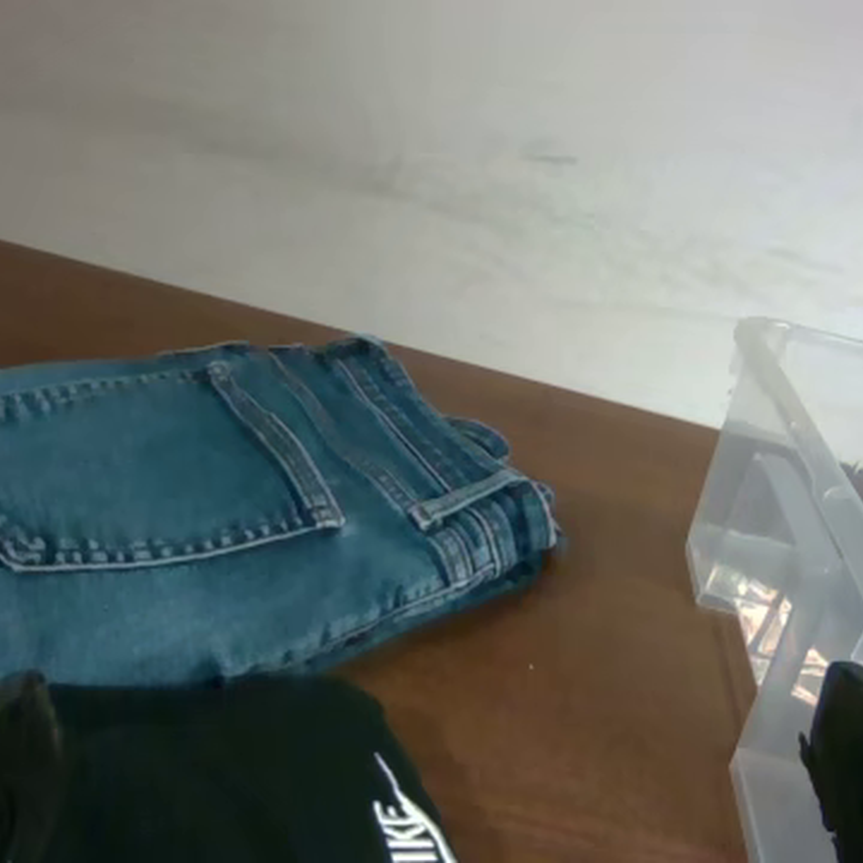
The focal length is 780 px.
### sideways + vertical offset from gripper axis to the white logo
Correction is 1.2 centimeters left and 13.2 centimeters down.

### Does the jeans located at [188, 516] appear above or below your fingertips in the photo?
In the photo, the jeans located at [188, 516] is above the fingertips.

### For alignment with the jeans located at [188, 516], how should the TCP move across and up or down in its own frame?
Move the gripper 10.2 centimeters left and 9.5 centimeters down.

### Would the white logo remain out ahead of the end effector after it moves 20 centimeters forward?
no

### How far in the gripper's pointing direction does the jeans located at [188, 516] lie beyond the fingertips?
It's 19.4 centimeters.

